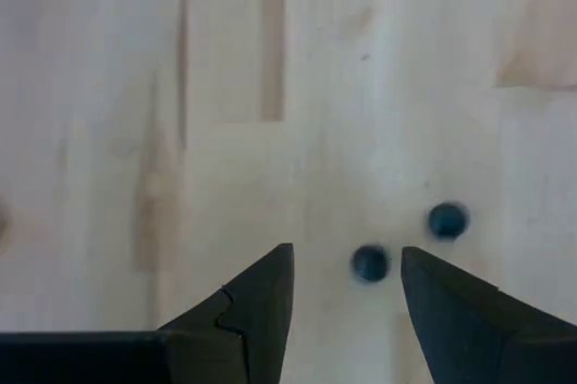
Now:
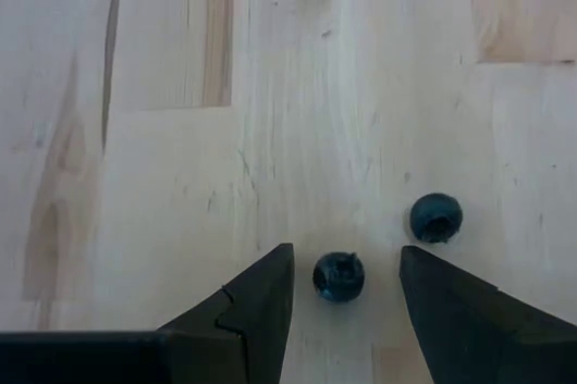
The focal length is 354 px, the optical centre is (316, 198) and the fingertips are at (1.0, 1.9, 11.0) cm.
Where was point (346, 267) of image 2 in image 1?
[378, 254]
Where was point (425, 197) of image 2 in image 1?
[440, 205]
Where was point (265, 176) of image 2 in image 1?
[312, 180]
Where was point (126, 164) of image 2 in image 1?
[202, 168]
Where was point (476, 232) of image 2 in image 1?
[479, 230]
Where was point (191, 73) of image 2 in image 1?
[251, 91]
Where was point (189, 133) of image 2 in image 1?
[252, 143]
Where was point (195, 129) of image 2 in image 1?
[257, 140]
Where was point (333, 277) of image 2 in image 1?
[368, 260]
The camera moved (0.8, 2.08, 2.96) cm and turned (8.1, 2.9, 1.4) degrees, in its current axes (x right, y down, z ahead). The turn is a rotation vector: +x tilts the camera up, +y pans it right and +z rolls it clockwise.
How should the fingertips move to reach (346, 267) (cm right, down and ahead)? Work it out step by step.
Same point in image 1: (378, 254)
Lens distortion: small
Corrected for the turn = (378, 254) rotated by (-8.1, -2.9, -1.4) degrees = (363, 305)
Shift in y = 305 − 267 = 38 px
Pixels from centre = 305 − 198 = 107 px
Depth = (focal length × move down − pixels from centre × move ahead) ÷ shift = (354 × 2.08 − 107 × 2.96) ÷ 38 = (736.32 − 316.72) ÷ 38 = 419.6 ÷ 38 = 11.0 cm
Right of the camera = (x − centre x) × depth ÷ focal length = (346 − 316) × 11.0 ÷ 354 = 0.9 cm
Down from the camera = (y − centre y) × depth ÷ focal length = (267 − 198) × 11.0 ÷ 354 = 2.1 cm
From the fingertips = (right, down, depth) − fingertips = (0.9, 2.1, 11.0) − (1.0, 1.9, 11.0) = (-0.1, 0.2, 0.0) cm
If I closed now, would that point be between the fingertips? yes
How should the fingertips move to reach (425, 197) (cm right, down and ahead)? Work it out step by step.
Same point in image 1: (440, 205)
Lens distortion: small
Corrected for the turn = (440, 205) rotated by (-8.1, -2.9, -1.4) degrees = (422, 252)
Shift in y = 252 − 197 = 55 px
Pixels from centre = 252 − 198 = 54 px
Depth = (focal length × move down − pixels from centre × move ahead) ÷ shift = (354 × 2.08 − 54 × 2.96) ÷ 55 = (736.32 − 159.84) ÷ 55 = 576.48 ÷ 55 = 10.5 cm
Right of the camera = (x − centre x) × depth ÷ focal length = (425 − 316) × 10.5 ÷ 354 = 3.2 cm
Down from the camera = (y − centre y) × depth ÷ focal length = (197 − 198) × 10.5 ÷ 354 = 0.0 cm
From the fingertips = (right, down, depth) − fingertips = (3.2, 0.0, 10.5) − (1.0, 1.9, 11.0) = (2.2, -1.9, -0.5) cm
If I closed now, would that point be between the fingertips? no
